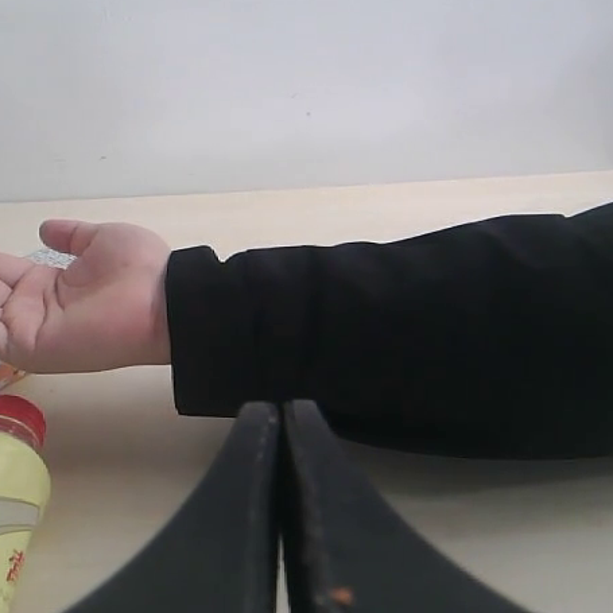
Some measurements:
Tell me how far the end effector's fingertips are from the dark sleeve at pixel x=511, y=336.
19.5 cm

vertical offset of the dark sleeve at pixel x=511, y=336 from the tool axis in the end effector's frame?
5.4 cm down

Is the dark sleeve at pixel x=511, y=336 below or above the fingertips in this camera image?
above

